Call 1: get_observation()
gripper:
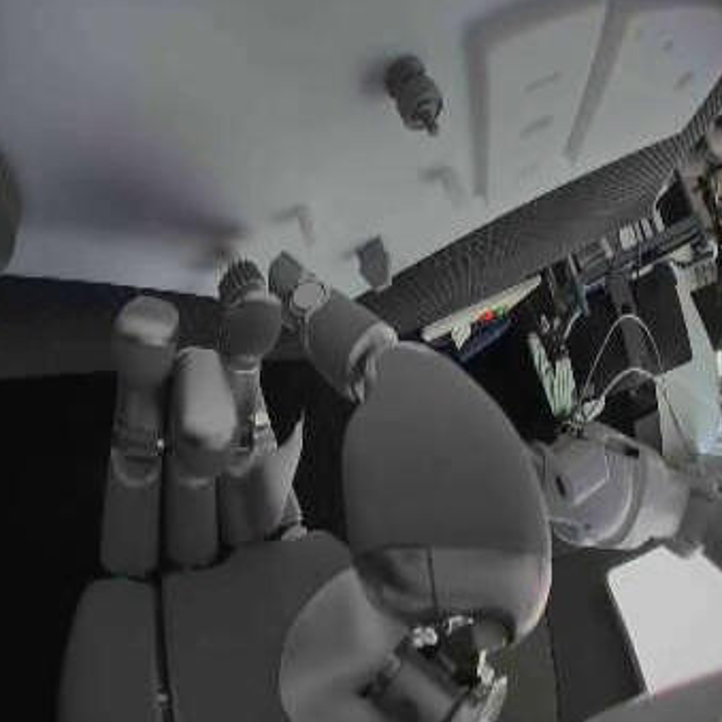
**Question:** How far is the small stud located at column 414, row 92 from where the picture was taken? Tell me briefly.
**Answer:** Maybe 7.0 centimetres.

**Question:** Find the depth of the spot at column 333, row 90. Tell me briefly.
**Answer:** I'd estimate 7.3 centimetres.

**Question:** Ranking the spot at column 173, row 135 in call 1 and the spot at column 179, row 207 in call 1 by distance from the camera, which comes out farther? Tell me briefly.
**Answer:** The spot at column 179, row 207 in call 1 is the farther one.

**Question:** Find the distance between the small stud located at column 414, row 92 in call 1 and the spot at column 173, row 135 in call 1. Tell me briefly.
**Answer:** Somewhere around 7.0 centimetres.

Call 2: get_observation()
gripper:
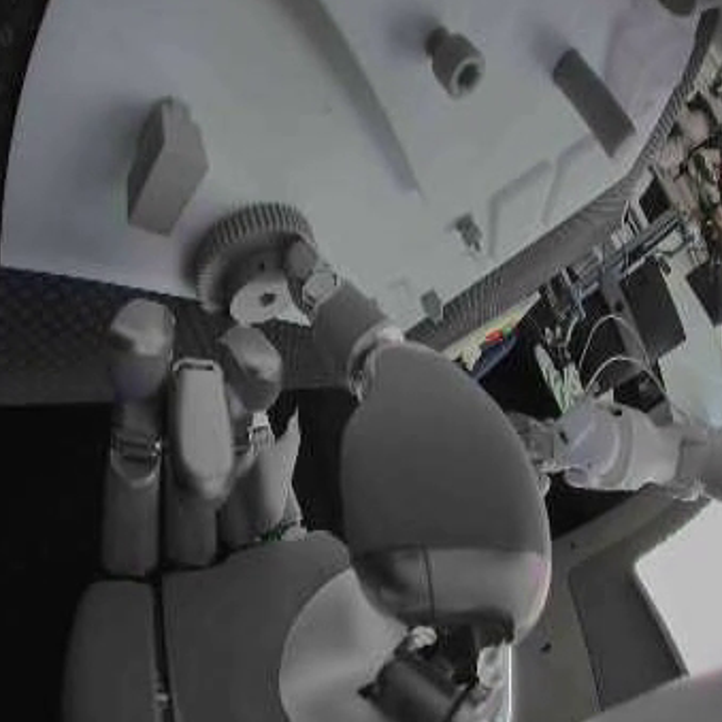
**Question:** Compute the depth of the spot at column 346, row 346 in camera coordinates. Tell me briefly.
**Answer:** Looks like 9.3 centimetres.

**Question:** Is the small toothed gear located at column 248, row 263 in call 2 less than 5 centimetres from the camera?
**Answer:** no

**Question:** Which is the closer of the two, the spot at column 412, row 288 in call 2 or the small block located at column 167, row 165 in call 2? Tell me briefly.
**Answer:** The closer one is the small block located at column 167, row 165 in call 2.

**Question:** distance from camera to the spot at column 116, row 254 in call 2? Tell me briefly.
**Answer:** That's 8.1 centimetres.

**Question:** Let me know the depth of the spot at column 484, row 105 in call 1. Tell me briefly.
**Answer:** The spot at column 484, row 105 in call 1 sits about 9.1 centimetres away.

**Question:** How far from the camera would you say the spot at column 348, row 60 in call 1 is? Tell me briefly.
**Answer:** Around 6.6 centimetres.

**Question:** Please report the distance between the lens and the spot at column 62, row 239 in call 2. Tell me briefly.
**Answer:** Estimated at 6.0 centimetres.

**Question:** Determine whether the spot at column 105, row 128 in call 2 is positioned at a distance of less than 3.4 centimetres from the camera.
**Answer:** no

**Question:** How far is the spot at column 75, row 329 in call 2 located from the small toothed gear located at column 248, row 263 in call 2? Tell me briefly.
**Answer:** About 9.9 centimetres.

